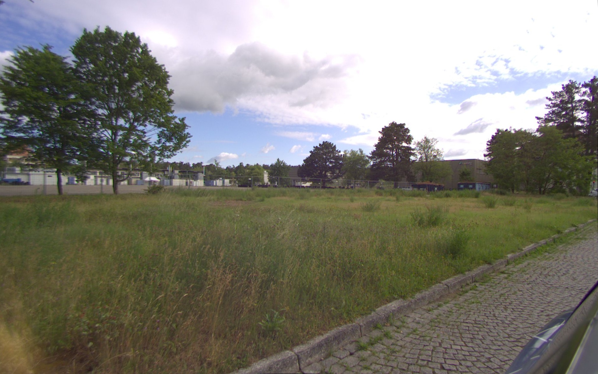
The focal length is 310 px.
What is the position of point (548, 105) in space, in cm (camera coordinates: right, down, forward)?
(4838, -1431, 5914)

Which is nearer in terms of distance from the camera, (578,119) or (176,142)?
(176,142)

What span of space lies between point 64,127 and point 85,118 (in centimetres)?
265

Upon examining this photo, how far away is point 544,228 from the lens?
9.96 metres

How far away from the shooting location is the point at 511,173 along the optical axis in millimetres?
45968

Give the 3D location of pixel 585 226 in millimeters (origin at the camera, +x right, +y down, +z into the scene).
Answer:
(11682, 1661, 12422)

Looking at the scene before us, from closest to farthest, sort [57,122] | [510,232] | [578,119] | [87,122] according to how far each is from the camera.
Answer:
1. [510,232]
2. [57,122]
3. [87,122]
4. [578,119]

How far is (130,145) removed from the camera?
20.0 m

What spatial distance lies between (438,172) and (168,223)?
268ft

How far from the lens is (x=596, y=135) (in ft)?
172

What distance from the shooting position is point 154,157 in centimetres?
2421

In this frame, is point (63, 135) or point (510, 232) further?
point (63, 135)

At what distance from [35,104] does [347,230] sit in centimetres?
2038

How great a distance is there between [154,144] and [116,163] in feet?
12.9

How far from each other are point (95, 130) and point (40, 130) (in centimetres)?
407

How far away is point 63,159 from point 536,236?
2327cm

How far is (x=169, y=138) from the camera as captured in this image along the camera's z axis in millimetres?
24577

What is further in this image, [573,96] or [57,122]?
[573,96]

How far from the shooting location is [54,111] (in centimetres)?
1872

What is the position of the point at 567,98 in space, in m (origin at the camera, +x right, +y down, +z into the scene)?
(49.60, -14.92, 56.30)

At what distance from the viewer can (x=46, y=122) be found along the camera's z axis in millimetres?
19876

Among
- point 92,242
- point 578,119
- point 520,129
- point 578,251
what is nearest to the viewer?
point 92,242

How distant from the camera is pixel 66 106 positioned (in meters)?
19.3
